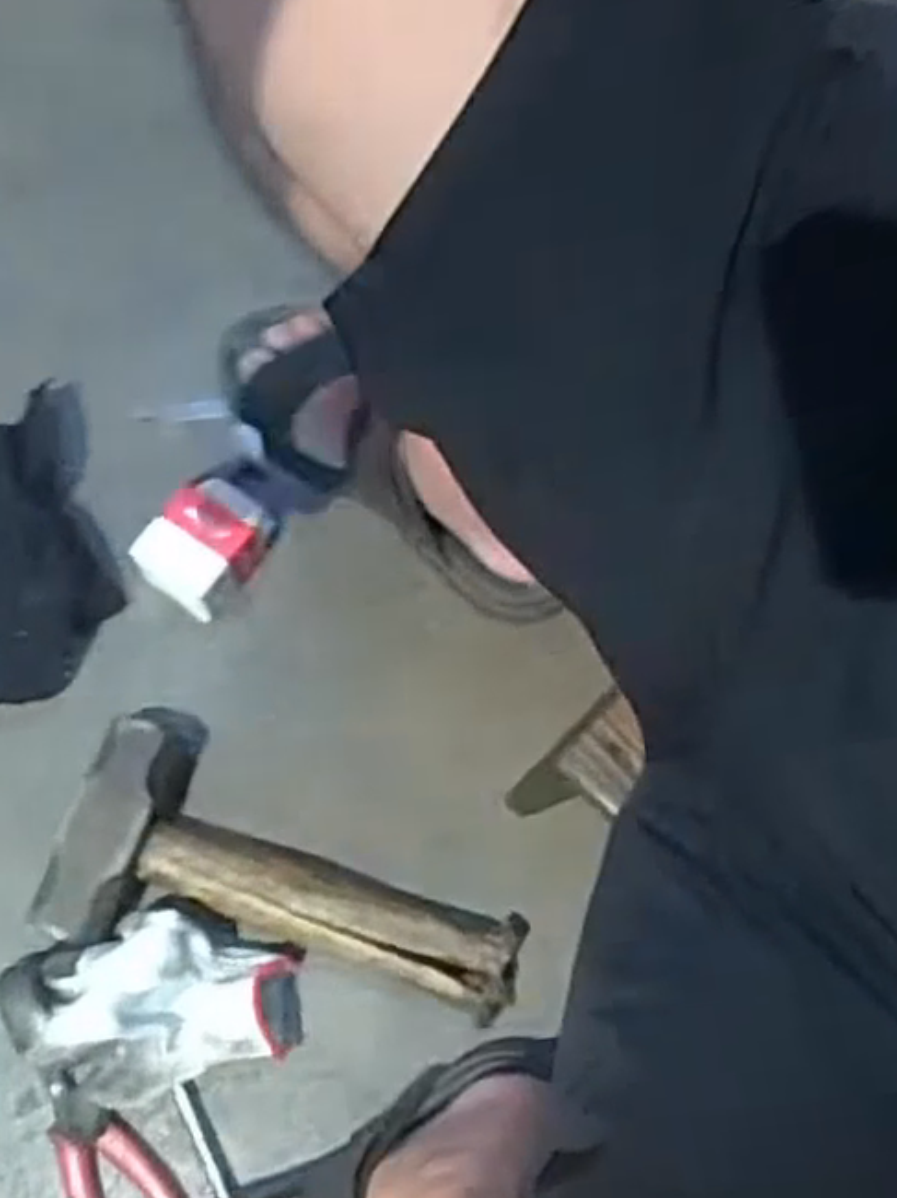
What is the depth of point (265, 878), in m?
0.664
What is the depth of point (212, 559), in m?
0.723
